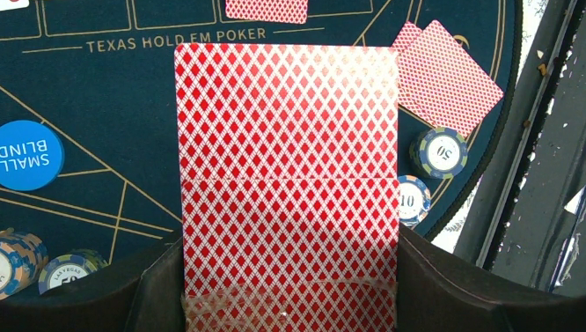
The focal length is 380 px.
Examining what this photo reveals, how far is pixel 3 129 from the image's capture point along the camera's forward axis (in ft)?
0.884

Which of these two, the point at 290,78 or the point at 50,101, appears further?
the point at 50,101

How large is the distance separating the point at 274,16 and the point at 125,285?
0.264 meters

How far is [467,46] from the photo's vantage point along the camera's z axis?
1.038ft

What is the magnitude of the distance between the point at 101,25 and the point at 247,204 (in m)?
0.247

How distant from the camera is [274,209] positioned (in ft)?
0.348

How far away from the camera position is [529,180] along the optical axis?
32.7cm

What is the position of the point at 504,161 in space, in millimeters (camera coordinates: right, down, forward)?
(190, -4, 333)

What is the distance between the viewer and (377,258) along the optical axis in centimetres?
11.1

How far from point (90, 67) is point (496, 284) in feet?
0.975

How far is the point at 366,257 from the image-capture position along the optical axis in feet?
0.362

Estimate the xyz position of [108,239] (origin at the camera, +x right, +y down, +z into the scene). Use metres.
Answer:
(-0.136, 0.055, 0.282)

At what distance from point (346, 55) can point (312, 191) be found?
0.039m

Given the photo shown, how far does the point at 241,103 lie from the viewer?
0.339 feet

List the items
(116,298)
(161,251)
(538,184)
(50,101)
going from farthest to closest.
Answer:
(538,184) → (50,101) → (161,251) → (116,298)

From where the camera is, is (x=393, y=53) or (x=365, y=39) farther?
(x=365, y=39)

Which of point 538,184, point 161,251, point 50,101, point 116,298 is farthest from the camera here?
point 538,184

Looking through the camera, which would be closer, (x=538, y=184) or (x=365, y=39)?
(x=365, y=39)

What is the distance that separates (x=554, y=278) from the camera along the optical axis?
327 mm

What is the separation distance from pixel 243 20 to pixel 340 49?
212mm

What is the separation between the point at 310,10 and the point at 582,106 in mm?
260

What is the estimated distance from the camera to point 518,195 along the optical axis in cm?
32.6

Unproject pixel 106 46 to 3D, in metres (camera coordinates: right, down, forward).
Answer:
(-0.138, -0.089, 0.283)
